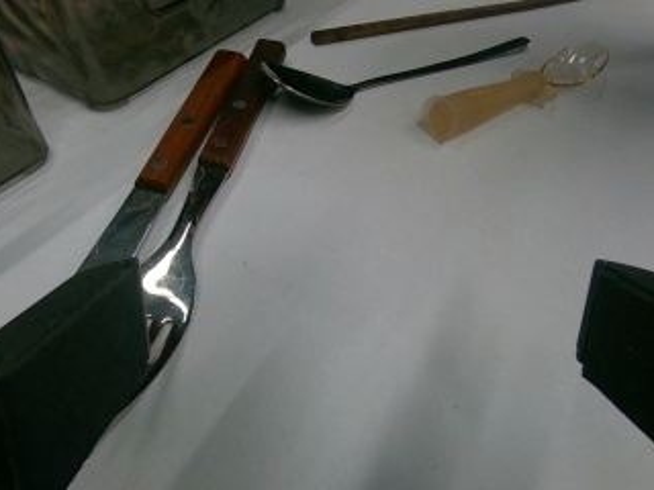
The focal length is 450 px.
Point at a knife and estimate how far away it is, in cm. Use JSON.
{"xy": [119, 241], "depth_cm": 15.0}
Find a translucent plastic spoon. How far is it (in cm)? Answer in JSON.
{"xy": [456, 111], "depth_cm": 19.9}
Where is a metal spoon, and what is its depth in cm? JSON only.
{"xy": [321, 90], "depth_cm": 21.1}
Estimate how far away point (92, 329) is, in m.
0.071
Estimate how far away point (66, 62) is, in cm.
18.5
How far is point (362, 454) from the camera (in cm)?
12.1
